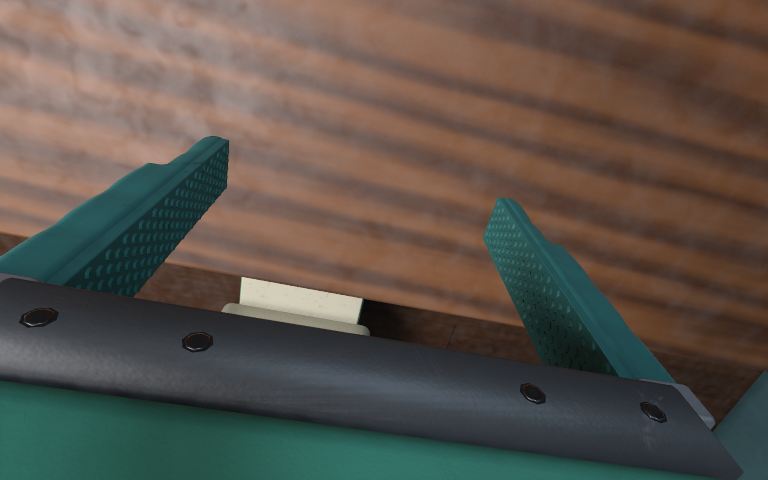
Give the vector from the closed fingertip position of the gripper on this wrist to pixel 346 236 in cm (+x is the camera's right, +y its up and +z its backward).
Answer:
(-3.5, -1.9, -30.4)

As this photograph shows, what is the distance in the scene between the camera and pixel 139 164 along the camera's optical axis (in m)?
0.469

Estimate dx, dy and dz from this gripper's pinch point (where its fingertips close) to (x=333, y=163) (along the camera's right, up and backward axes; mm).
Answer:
(-46, 61, -262)

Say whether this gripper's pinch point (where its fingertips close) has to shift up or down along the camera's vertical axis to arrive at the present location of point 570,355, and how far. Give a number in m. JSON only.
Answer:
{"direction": "down", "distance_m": 0.058}

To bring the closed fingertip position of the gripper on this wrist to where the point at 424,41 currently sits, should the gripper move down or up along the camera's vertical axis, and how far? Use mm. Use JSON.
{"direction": "up", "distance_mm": 169}

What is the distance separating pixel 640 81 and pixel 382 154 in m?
0.271

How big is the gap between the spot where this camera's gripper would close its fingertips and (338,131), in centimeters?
26.5

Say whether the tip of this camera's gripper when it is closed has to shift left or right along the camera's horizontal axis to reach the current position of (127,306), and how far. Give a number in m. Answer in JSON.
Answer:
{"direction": "left", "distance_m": 0.034}

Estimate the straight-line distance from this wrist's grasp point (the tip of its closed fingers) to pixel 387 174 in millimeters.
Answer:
273

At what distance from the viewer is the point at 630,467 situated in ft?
0.222

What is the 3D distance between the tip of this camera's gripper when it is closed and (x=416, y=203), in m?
0.289

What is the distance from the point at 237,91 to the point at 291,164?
90 mm

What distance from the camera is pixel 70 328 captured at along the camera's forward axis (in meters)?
0.066

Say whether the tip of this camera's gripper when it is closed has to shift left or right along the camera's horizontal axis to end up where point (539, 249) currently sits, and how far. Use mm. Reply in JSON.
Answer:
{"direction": "right", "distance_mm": 69}

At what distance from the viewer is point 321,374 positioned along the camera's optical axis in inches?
2.73

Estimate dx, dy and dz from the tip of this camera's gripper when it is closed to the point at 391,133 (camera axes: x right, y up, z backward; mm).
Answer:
(18, 90, -247)

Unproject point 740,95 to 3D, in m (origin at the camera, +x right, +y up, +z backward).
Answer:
(0.365, 0.148, -0.437)

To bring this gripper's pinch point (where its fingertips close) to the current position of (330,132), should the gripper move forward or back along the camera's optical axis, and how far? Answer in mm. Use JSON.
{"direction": "forward", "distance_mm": 246}

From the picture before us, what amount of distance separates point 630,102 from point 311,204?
14.01 inches

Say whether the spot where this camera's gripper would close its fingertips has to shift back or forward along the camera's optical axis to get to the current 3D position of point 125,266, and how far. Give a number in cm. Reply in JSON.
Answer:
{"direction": "back", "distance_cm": 9.1}
